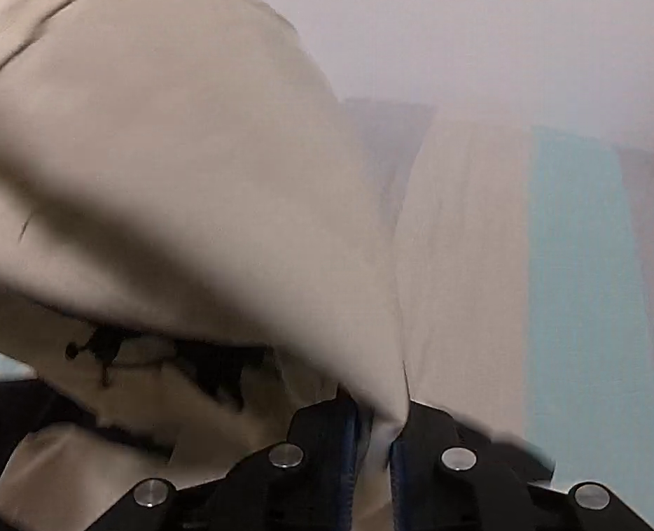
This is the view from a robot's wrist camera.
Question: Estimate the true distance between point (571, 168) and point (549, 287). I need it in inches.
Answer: ~9.3 in.

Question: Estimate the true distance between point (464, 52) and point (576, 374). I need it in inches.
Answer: ~21.0 in.

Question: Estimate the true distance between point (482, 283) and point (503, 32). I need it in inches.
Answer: ~17.4 in.

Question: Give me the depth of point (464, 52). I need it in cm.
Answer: ~61.7 cm.

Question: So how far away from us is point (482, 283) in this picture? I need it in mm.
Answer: ~401 mm.

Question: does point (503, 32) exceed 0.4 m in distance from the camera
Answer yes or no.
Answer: Yes.

